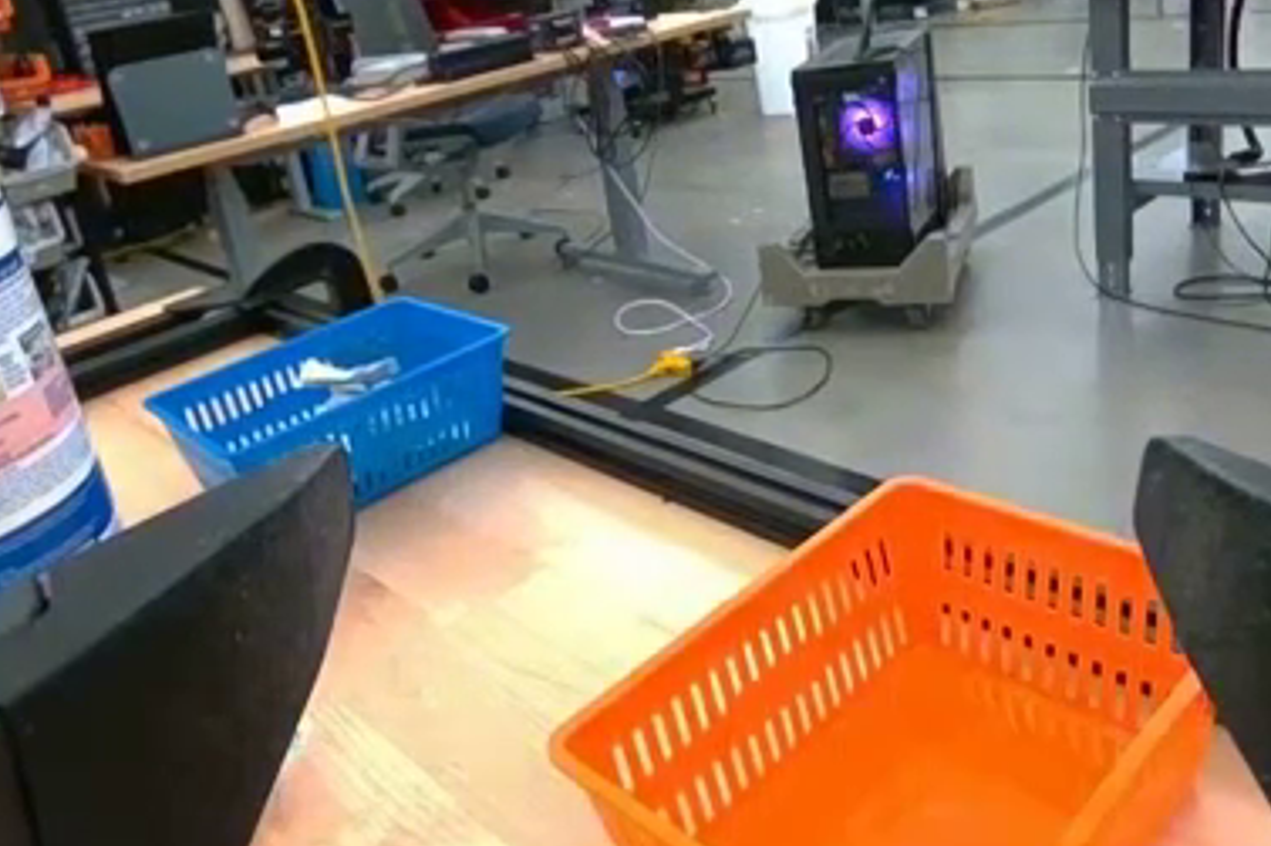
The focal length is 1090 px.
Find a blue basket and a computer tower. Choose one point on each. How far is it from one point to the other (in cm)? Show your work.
Blue basket: pixel (237, 412), depth ~ 55.6 cm
Computer tower: pixel (868, 89), depth ~ 237.3 cm
Gap in the image plane ~ 87.0 cm
Depth gap = 237.3 - 55.6 = 181.7 cm
Distance = sqrt(gap in the image plane**2 + depth gap**2) = sqrt(87.0**2 + 181.7**2) = 201.5 cm
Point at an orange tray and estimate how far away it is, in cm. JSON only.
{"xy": [918, 726], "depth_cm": 32.2}
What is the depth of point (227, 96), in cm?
201.8
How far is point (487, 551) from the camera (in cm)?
45.8
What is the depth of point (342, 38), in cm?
282.6
